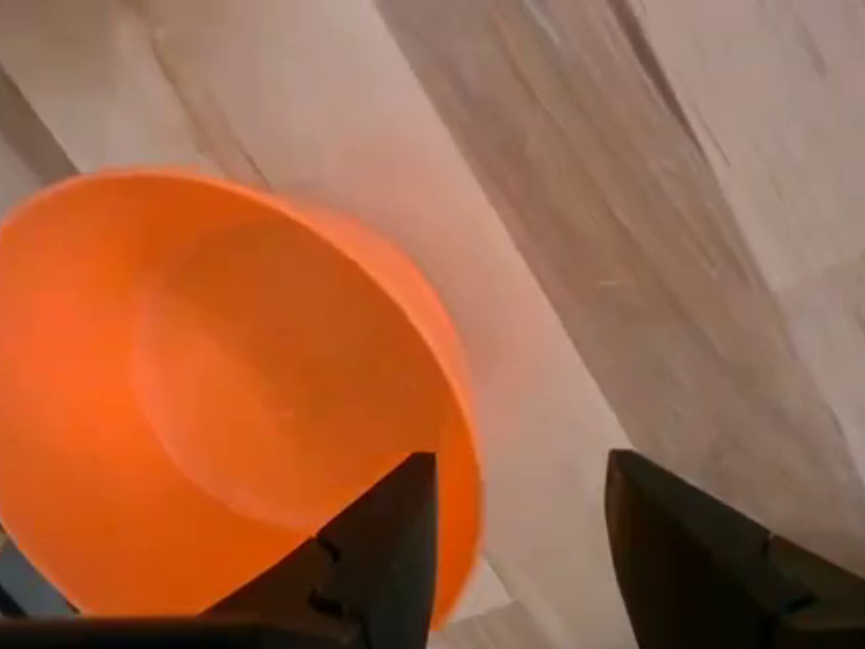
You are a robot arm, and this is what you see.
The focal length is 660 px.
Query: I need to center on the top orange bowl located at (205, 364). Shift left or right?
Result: left
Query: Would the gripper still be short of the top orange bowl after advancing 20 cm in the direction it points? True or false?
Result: false
